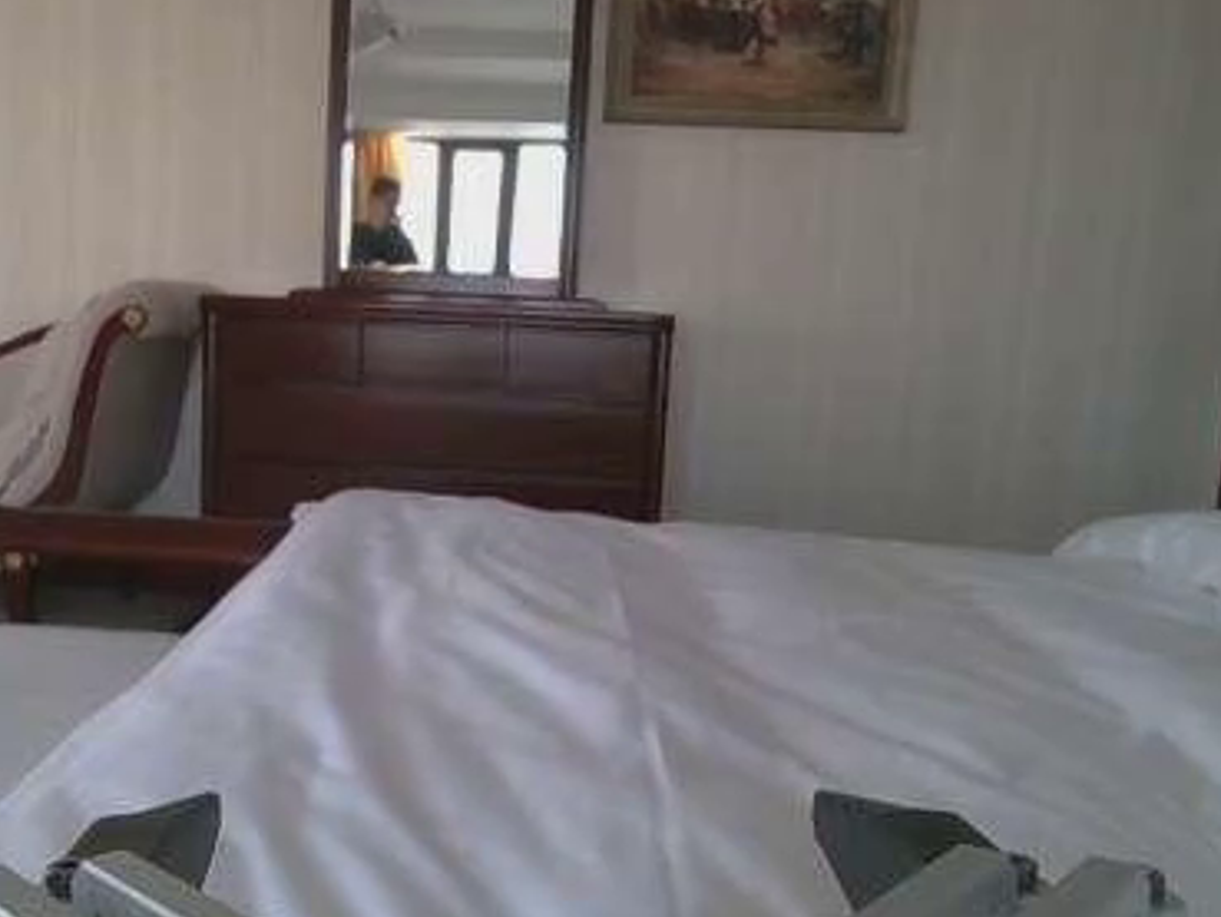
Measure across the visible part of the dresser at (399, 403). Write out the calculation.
Actual size: about 114.6 cm
Edges: (206, 403), (666, 403)
Apparent size = 666 - 206 = 460 px
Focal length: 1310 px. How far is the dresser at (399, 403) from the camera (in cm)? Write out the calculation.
Depth = focal length * actual size / apparent size = 1310 * 114.6 / 460 = 326.4 cm
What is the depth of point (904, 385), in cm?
361.1
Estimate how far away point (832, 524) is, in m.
3.682
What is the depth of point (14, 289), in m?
3.759
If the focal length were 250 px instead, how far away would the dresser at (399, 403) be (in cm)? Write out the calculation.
Depth = focal length * actual size / apparent size = 250 * 114.6 / 460 = 62.3 cm
